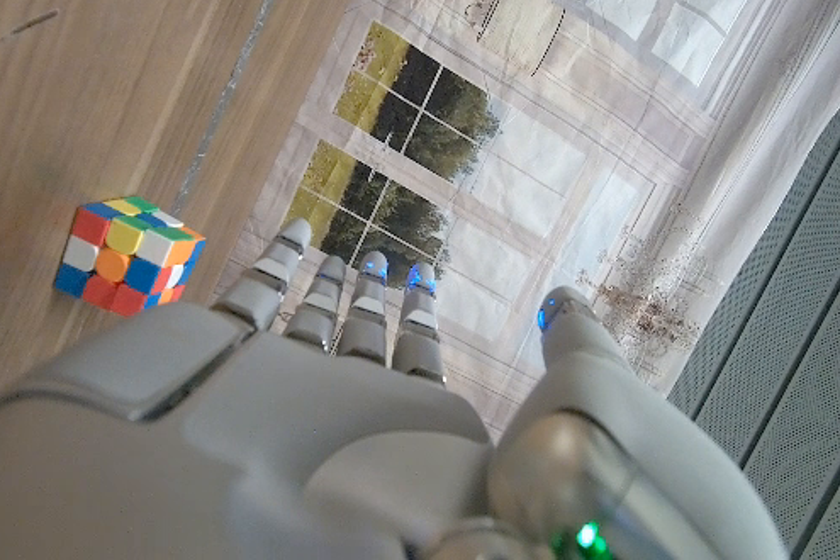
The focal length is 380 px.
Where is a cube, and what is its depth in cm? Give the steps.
Pixel: (133, 252)
Edge pixels: (109, 308), (150, 202)
Size in the image = sqrt((150 - 109)**2 + (308 - 202)**2) = 114 px
Real size ~ 7.4 cm
Distance from the camera = focal length * real size / size in the image = 380 * 7.4 / 114 = 24.7 cm
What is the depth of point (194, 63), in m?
0.276
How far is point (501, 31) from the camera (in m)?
0.617
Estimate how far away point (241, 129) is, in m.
0.415
